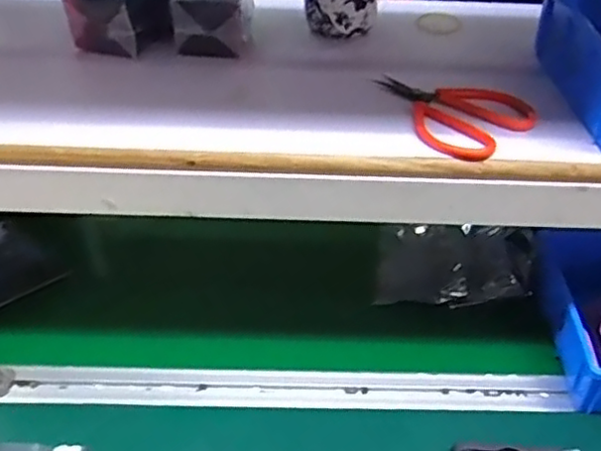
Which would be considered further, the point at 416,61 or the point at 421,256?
the point at 421,256

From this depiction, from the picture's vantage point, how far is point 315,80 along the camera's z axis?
575 mm

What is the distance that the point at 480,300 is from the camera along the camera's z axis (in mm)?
674

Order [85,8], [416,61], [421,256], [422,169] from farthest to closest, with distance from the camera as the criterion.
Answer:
[421,256]
[416,61]
[85,8]
[422,169]

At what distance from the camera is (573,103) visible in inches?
20.86

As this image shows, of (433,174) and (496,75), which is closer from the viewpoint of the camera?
(433,174)

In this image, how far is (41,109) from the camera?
637mm

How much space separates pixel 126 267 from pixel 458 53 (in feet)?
1.342

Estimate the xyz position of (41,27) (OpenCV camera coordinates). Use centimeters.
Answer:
(-25.6, -19.4, 70.6)

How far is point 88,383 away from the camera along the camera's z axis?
1.979 feet

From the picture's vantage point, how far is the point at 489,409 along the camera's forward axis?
57.8 cm

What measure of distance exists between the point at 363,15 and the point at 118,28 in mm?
211

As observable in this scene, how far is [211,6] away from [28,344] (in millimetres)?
351

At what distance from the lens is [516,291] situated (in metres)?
0.687

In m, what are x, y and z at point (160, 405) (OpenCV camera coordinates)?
(-0.124, 0.159, 0.591)

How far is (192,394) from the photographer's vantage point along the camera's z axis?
595mm

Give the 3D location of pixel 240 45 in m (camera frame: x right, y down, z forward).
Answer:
(-0.049, -0.149, 0.582)

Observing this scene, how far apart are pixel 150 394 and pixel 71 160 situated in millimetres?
227

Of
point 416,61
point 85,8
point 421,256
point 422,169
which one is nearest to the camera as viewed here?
point 422,169

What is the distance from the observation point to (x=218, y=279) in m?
0.751

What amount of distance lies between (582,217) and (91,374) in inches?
17.19

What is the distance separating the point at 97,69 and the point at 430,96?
0.283 metres

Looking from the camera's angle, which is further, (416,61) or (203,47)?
(416,61)
